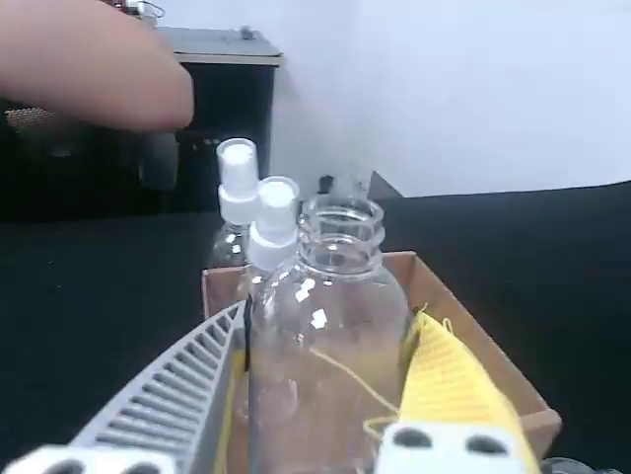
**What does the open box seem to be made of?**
Brown cardboard.

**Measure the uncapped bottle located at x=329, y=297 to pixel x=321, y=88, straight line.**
1495 millimeters

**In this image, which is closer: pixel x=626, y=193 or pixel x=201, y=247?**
pixel x=201, y=247

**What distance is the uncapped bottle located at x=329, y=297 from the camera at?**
103 millimeters

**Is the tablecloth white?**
No, it's black.

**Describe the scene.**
A gripper with one grey ribbed finger and one yellow-covered finger is around a clear, open-necked bottle. Two clear bottles with white tops stand behind it, near an open brown box on a black surface. Part of a person's arm or hand shows at the upper left, with a pale wall in the background.

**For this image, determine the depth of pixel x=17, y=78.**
355 millimeters

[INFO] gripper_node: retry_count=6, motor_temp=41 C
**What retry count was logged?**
6 retries.

